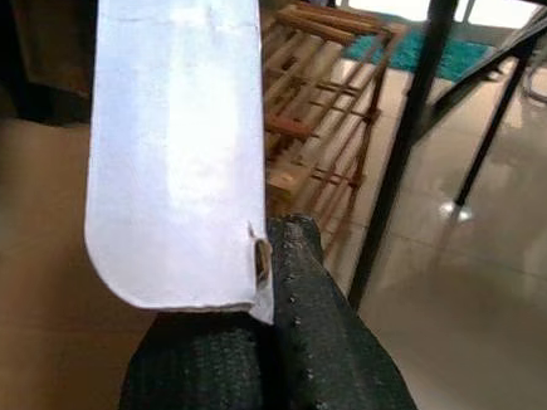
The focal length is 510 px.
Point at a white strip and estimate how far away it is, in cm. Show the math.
Pixel: (179, 94)
Endpoints: (92, 113), (262, 113)
Span in pixels = 262 - 92 = 170 px
Physical span ≈ 2.4 cm
Depth = focal length × physical span / span in pixels = 510 × 2.4 / 170 = 7.2 cm
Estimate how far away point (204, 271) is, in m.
0.06
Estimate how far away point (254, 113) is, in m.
0.07
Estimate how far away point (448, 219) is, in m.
1.10
